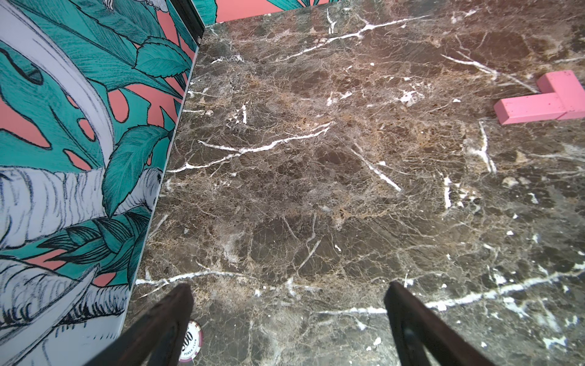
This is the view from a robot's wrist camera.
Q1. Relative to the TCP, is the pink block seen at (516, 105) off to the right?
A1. Yes.

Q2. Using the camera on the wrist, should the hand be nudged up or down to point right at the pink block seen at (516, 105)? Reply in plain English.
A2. Looks like up.

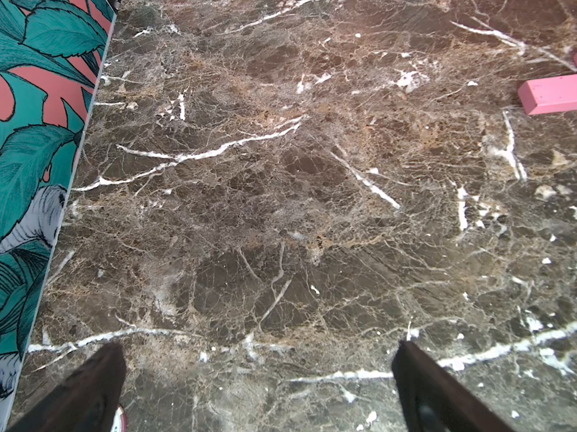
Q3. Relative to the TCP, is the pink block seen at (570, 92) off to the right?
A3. Yes.

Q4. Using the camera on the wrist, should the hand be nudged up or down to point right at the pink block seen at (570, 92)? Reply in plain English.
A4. Looks like up.

